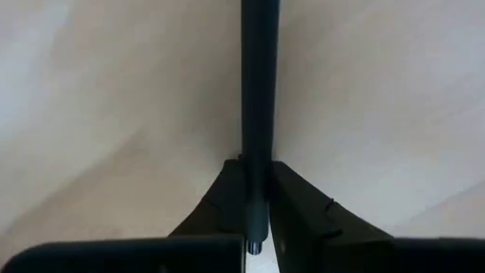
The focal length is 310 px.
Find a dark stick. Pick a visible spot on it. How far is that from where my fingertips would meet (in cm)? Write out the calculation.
Where the fingertips would meet: at (257, 179), depth ≈ 11.0 cm
Dark stick: at (259, 92), depth ≈ 9.7 cm
Ahead = object depth - fingertip depth = 9.7 - 11.0 = -1.3 cm
Right of the fingertips ≈ -0.1 cm
Down from the fingertips ≈ -3.0 cm
Distance = √(ahead² + right² + down²) = √((-1.3)² + (-0.1)² + (-3.0)²) = 3.3 cm
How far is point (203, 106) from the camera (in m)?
0.105
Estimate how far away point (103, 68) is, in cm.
9.8
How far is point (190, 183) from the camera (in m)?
0.119
